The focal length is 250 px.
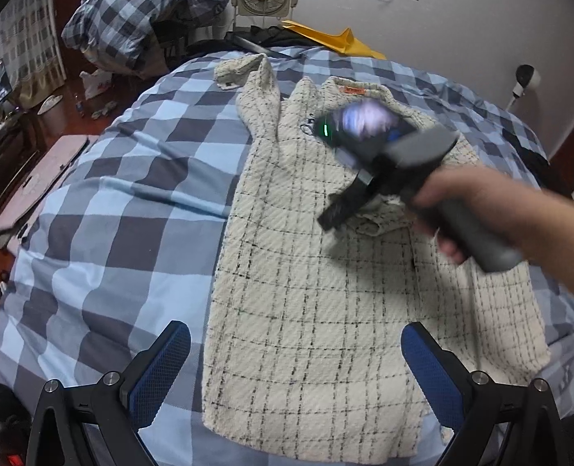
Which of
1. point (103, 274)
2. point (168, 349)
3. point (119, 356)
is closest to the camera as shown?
point (168, 349)

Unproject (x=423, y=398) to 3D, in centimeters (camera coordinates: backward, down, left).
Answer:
(-19.7, 17.6, -14.6)

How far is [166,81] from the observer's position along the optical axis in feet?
1.803

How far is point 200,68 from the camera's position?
0.602 meters

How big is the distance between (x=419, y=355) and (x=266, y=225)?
22.8 cm

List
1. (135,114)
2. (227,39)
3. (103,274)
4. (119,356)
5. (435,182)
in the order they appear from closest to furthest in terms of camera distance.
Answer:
(435,182), (119,356), (103,274), (135,114), (227,39)

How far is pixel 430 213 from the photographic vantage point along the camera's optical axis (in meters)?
0.173

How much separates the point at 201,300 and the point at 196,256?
5.5 centimetres

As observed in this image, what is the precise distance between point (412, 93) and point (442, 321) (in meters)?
0.690

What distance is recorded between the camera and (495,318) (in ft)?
0.833

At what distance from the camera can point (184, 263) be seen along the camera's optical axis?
277 millimetres

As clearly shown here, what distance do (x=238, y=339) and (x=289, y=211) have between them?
0.533 feet

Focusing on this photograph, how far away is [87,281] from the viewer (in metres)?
0.246

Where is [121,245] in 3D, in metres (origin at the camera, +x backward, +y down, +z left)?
(-0.279, 0.014, 0.218)

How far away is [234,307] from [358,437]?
185 mm

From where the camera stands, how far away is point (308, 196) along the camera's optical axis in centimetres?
33.0

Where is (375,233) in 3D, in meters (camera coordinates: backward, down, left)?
(-0.298, 0.000, -0.110)

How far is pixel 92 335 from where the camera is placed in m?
0.207

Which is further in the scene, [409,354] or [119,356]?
[119,356]

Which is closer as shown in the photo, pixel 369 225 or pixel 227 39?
pixel 369 225

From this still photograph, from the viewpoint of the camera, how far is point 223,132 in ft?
1.377

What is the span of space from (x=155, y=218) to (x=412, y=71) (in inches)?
36.49

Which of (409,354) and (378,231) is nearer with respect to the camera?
(409,354)
